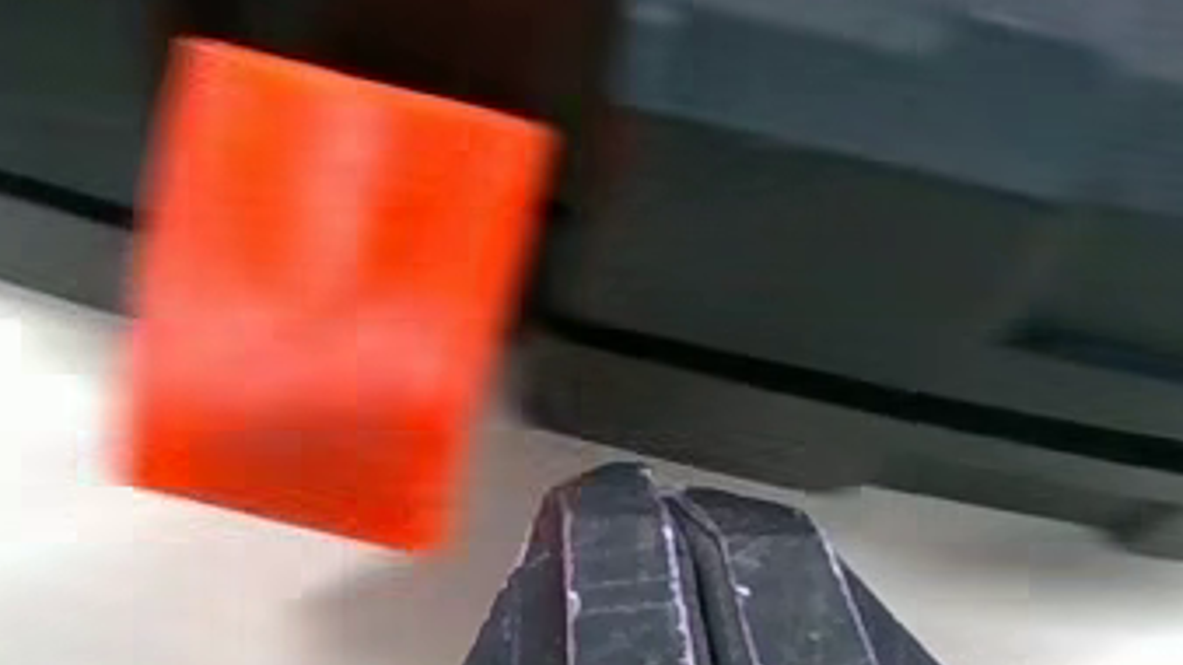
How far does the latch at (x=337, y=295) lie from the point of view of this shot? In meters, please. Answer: 0.096 meters.
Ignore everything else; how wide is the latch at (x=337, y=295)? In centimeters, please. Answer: Around 2.6 centimeters, I'd say.
